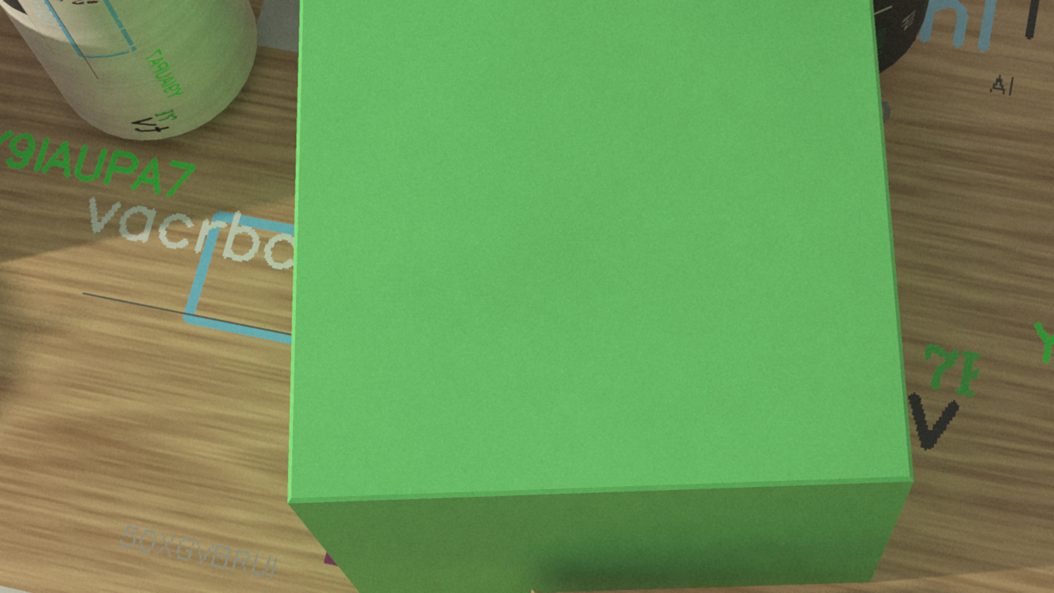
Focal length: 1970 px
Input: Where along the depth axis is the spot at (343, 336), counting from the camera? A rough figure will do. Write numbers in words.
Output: thirty-eight centimetres
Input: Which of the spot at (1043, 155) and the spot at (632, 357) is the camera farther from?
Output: the spot at (1043, 155)
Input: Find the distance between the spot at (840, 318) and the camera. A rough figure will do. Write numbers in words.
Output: thirty-seven centimetres
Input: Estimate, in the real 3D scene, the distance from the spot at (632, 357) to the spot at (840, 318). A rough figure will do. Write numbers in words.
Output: four centimetres
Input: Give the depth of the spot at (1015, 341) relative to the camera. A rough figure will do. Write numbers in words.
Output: forty-seven centimetres
